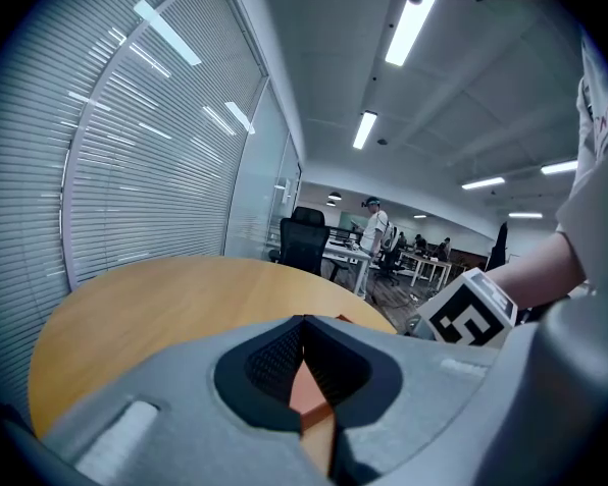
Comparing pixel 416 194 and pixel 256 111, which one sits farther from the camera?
pixel 416 194

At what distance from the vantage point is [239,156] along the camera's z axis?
1177 mm

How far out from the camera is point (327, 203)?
4.89 meters

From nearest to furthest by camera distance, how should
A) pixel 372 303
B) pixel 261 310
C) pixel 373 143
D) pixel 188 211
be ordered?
1. pixel 261 310
2. pixel 188 211
3. pixel 372 303
4. pixel 373 143

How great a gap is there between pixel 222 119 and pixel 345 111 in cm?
312.2

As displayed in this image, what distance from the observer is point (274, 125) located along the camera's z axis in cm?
166.9

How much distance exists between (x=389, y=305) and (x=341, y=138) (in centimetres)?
410.4

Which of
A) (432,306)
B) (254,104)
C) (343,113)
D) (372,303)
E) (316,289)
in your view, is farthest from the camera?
(343,113)

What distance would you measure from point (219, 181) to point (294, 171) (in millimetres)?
2659

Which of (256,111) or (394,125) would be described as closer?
(256,111)

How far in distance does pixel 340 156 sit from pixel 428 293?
14.402ft

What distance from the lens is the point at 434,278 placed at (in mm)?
4108

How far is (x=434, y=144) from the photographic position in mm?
2803

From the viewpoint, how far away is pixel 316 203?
16.207ft

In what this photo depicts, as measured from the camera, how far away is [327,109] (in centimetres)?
273.4

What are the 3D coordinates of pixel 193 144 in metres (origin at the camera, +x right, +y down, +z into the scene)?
(-0.645, -0.573, 0.688)

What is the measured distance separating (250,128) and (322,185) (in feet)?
11.38

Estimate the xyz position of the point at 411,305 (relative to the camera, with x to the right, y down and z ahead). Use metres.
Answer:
(1.973, 1.154, 2.374)

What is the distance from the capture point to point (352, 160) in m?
4.07

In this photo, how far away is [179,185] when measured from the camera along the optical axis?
69.3 cm

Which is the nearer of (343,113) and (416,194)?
(343,113)

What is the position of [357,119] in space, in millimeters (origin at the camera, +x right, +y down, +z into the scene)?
(1226, -2853, 2863)

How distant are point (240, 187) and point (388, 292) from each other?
3170mm
